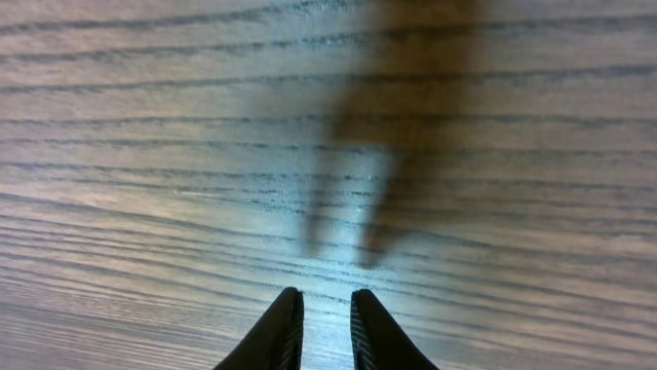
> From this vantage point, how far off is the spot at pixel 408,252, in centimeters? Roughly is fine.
about 10 centimeters
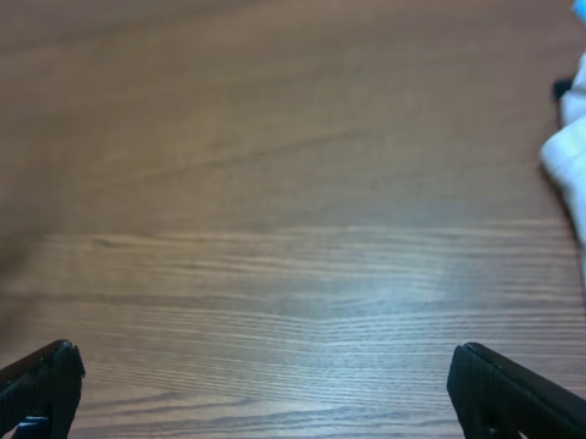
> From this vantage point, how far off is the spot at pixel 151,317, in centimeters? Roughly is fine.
about 40 centimeters
